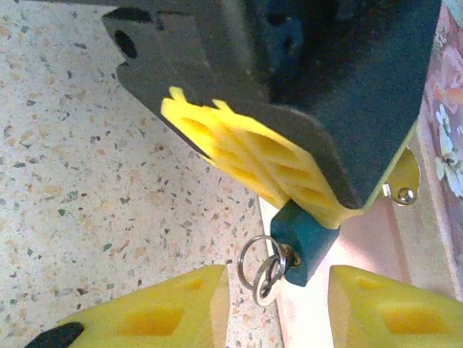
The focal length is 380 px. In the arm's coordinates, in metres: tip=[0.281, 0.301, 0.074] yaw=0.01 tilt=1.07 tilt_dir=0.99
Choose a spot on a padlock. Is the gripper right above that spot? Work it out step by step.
Padlock: pixel (302, 237)
Where the gripper would land: (255, 283)
Gap right in the image ~ 0.006 m
Gap up in the image ~ 0.012 m
Image right, in the arm's axes = (cos(yaw), sin(yaw)) = (cos(0.01), sin(0.01)) = (1.000, 0.010)
Image up, in the arm's axes = (-sin(yaw), cos(yaw)) = (-0.010, 1.000)
Move = gap right * image right + gap up * image up = 0.006 * (1.000, 0.010) + 0.012 * (-0.010, 1.000) = (0.006, 0.012) m
Goal = tip + move = (0.281, 0.301) + (0.006, 0.012) = (0.287, 0.313) m
Distance to move = sqrt(0.006**2 + 0.012**2) = 0.013 m
Lined up (within 0.02 m)? 0.013 < 0.02, so yes
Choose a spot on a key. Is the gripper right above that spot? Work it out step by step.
Key: pixel (272, 272)
Where the gripper would land: (255, 283)
Gap right in the image ~ 0.006 m
Gap up in the image ~ 0.003 m
Image right, in the arm's axes = (cos(yaw), sin(yaw)) = (cos(0.01), sin(0.01)) = (1.000, 0.010)
Image up, in the arm's axes = (-sin(yaw), cos(yaw)) = (-0.010, 1.000)
Move = gap right * image right + gap up * image up = 0.006 * (1.000, 0.010) + 0.003 * (-0.010, 1.000) = (0.006, 0.003) m
Goal = tip + move = (0.281, 0.301) + (0.006, 0.003) = (0.287, 0.304) m
Distance to move = sqrt(0.006**2 + 0.003**2) = 0.007 m
Lined up (within 0.02 m)? 0.007 < 0.02, so yes
